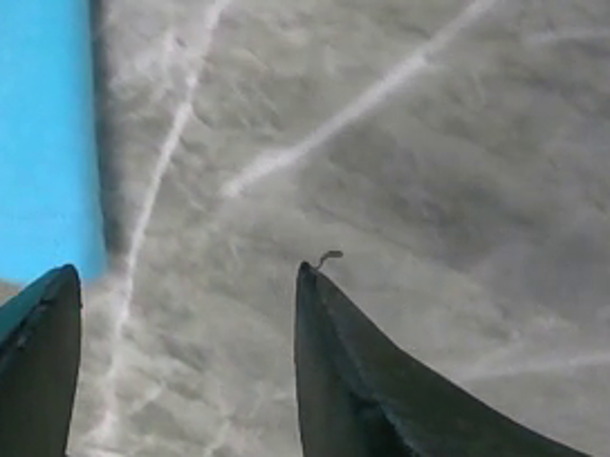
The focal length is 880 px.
Input: In this picture, how far from the camera is the spot at (229, 225)? A rough figure will do. Tell me briefly.
Output: Maybe 22 cm.
Input: Estimate, in the real 3D scene, the distance from the spot at (431, 77) to the spot at (144, 265). A rough figure will do. Tell me briefly.
Output: Just about 9 cm.
Input: Report the depth value at the spot at (458, 417). A rough figure will do. Tell me briefly.
Output: About 9 cm from the camera.
Input: What is the true 3D distance from the spot at (458, 417) to the spot at (409, 43)? A rough figure will do. Tell me briefly.
Output: About 12 cm.
